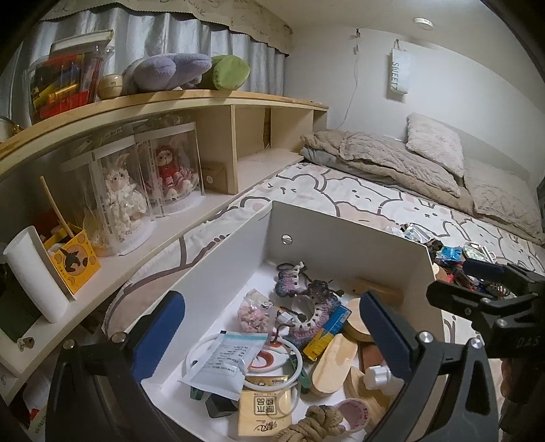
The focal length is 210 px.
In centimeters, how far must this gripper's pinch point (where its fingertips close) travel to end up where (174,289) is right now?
9.6

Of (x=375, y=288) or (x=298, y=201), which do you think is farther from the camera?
(x=298, y=201)

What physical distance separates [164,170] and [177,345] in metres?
0.440

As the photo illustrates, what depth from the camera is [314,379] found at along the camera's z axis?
18.4cm

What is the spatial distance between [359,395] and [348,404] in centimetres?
2.2

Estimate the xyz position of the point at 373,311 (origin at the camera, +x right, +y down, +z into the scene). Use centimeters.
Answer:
(5.1, 3.9, 8.9)

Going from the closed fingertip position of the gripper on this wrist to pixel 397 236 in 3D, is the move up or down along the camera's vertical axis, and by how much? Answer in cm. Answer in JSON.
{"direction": "up", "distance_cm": 3.0}

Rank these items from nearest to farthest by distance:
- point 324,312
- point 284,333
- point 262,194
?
point 284,333
point 324,312
point 262,194

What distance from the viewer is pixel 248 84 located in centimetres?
89.8

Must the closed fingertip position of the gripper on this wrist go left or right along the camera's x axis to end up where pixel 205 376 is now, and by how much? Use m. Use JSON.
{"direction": "left", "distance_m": 0.063}

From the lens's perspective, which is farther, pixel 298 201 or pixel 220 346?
pixel 298 201

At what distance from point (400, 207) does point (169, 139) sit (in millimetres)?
791

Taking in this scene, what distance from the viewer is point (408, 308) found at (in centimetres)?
24.7

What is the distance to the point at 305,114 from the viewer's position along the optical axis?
96.4cm

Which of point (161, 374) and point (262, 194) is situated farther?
point (262, 194)

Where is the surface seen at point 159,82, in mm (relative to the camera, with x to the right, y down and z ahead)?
(-170, -233, 225)

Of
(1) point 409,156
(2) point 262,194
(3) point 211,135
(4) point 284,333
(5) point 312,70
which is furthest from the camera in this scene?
(5) point 312,70

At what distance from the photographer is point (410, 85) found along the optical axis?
826 mm

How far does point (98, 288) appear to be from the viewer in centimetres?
26.4

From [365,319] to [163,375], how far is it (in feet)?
0.732

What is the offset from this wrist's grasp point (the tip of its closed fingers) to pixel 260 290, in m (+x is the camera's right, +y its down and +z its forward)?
(-0.015, 0.055, 0.191)

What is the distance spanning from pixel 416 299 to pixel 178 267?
1.276 ft

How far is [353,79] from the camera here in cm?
99.6

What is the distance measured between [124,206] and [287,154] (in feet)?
2.773

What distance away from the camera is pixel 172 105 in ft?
0.957

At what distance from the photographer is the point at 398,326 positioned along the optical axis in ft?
0.232

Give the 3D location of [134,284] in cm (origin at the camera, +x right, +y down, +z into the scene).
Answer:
(-23.9, 8.9, 30.5)
